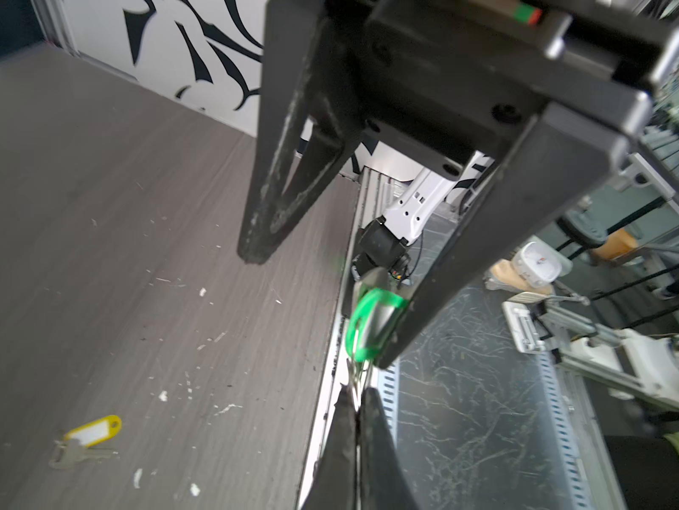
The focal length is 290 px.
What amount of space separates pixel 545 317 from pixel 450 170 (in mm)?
724

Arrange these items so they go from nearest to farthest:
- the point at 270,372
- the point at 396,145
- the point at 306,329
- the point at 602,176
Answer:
the point at 602,176 → the point at 396,145 → the point at 270,372 → the point at 306,329

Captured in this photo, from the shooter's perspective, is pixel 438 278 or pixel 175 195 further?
pixel 175 195

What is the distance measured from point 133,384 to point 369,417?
15.93 inches

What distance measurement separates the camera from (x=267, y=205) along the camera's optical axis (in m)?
0.10

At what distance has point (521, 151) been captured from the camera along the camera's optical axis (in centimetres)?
6.5

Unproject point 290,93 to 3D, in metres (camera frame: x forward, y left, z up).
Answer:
(0.083, 0.014, 0.044)

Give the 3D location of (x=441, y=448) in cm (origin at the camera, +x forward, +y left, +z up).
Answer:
(44.4, -16.1, -28.1)

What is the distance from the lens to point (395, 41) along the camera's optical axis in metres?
0.08

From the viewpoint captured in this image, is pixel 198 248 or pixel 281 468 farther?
pixel 198 248

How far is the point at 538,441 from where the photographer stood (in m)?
0.50

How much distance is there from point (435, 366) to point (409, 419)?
4.08 inches

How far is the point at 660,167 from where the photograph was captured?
0.39 metres

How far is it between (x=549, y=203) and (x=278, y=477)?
0.42 m

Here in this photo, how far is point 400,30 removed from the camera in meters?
0.07

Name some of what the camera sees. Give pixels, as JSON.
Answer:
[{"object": "green tag", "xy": [372, 324]}]

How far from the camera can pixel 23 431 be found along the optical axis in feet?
1.07

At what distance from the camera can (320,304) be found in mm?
509
